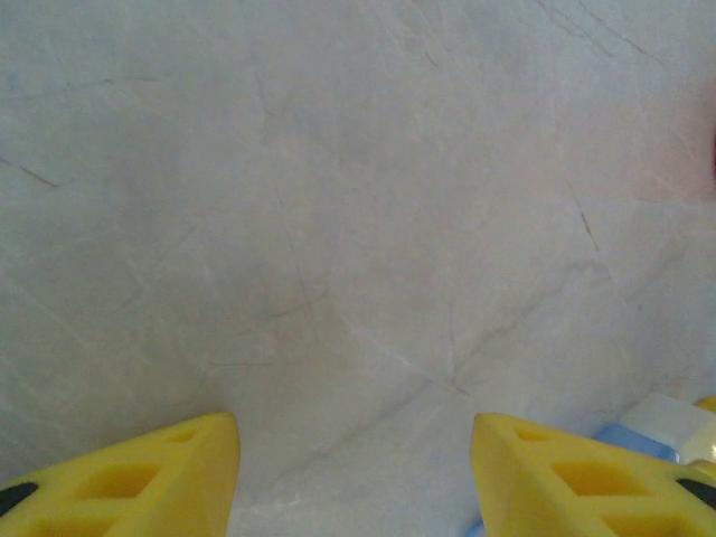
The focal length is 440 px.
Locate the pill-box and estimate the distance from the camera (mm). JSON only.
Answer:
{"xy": [660, 431], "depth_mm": 167}

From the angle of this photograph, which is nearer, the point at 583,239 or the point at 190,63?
the point at 190,63

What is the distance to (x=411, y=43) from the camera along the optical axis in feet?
0.32

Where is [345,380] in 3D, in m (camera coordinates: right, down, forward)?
(-0.002, 0.027, 0.106)

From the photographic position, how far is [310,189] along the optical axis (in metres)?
0.09

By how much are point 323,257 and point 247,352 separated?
2.6 centimetres

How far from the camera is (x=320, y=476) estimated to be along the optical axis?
0.11 m

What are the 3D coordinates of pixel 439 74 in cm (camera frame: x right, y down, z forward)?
(2.1, -4.6, 10.3)

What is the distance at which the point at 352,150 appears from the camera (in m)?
0.10

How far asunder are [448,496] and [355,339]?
65 millimetres

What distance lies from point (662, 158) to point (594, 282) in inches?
2.12

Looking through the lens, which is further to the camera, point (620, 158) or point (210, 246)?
point (620, 158)

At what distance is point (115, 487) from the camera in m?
0.07

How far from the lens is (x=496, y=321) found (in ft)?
0.42

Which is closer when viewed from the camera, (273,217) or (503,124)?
(273,217)

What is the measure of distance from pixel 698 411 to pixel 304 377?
0.17 m

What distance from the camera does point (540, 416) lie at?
0.15 metres

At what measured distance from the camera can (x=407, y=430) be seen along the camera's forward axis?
11.9cm
